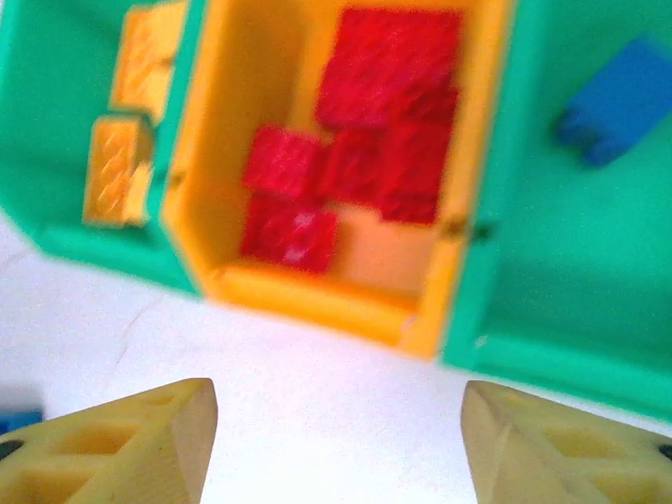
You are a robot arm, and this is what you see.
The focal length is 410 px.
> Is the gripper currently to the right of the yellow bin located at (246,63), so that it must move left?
Yes
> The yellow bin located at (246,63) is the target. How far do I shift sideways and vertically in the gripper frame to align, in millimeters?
Left 43 millimeters / up 65 millimeters
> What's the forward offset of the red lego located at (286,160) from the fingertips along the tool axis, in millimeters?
127 millimeters
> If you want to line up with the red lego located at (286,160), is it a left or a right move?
Left
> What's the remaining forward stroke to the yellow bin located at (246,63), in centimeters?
14.0 centimeters
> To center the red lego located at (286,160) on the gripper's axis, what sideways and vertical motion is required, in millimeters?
Left 26 millimeters / up 23 millimeters
